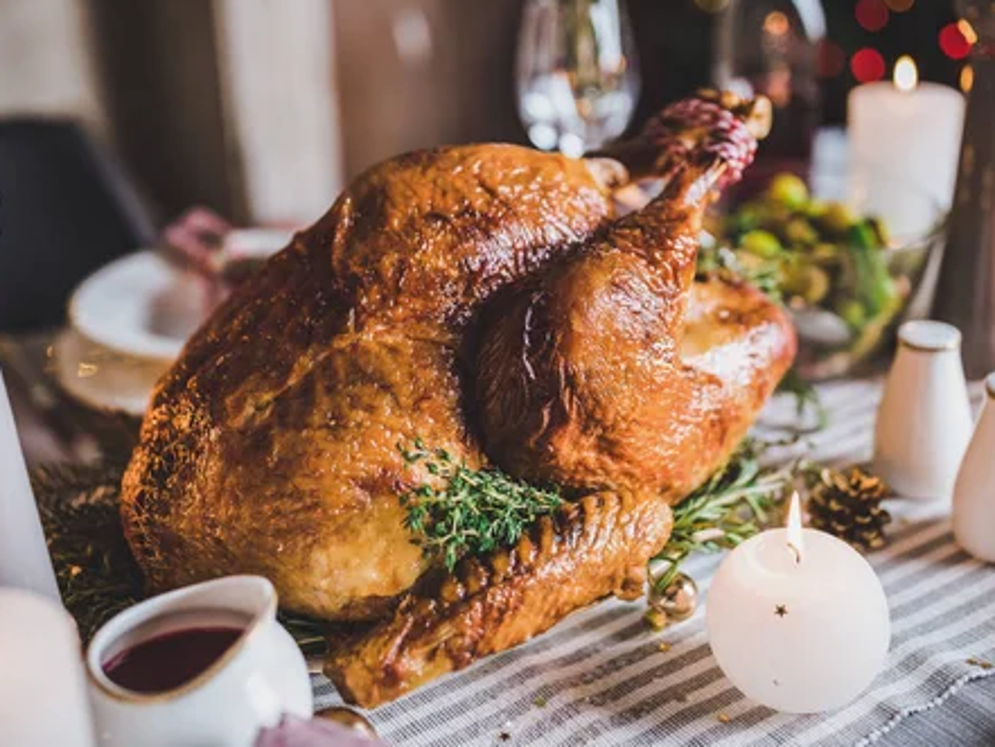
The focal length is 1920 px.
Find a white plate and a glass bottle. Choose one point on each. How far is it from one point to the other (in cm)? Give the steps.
White plate: at (138, 323), depth ≈ 127.0 cm
Glass bottle: at (772, 10), depth ≈ 166.3 cm
Offset in the image plane ≈ 55.3 cm
Depth offset = 166.3 - 127.0 = 39.3 cm
Distance = √(offset in the image plane² + depth offset²) = √(55.3² + 39.3²) = 67.8 cm
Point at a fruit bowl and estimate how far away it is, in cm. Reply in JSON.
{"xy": [833, 265], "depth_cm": 117.9}
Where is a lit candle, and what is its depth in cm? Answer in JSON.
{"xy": [797, 619], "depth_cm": 88.4}
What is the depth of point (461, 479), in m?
0.93
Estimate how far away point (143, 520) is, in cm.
93.4
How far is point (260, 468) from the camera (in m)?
0.91
